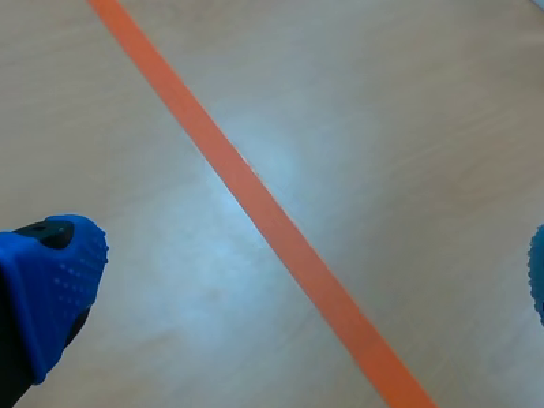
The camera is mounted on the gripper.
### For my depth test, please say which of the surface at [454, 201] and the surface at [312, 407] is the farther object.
surface at [454, 201]

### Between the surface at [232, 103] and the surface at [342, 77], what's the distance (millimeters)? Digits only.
79

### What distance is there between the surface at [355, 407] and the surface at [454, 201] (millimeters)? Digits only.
138

